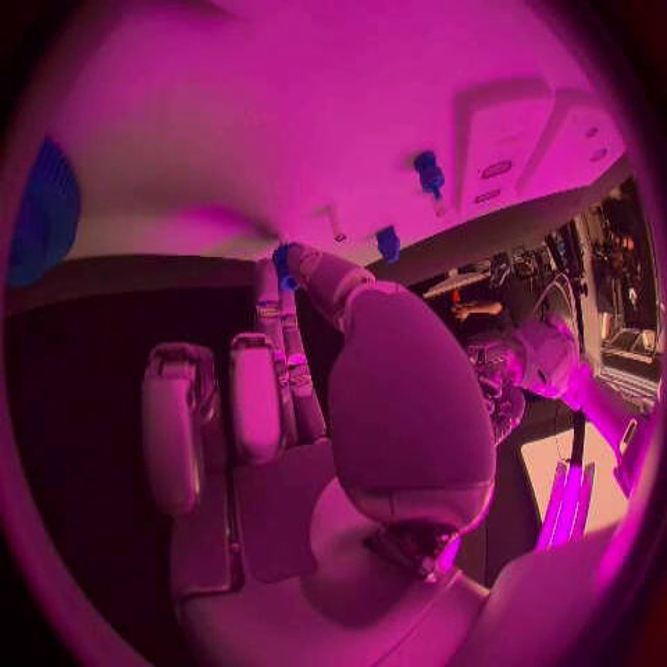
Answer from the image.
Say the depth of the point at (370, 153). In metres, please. Looks like 0.076 metres.
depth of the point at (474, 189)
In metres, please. Roughly 0.099 metres from the viewpoint.
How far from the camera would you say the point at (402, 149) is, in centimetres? About 7.5 centimetres from the camera.
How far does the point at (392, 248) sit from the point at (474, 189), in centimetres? It's about 8.2 centimetres.
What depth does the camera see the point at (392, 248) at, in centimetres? 16.0 centimetres or so.
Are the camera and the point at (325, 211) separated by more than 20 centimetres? No.
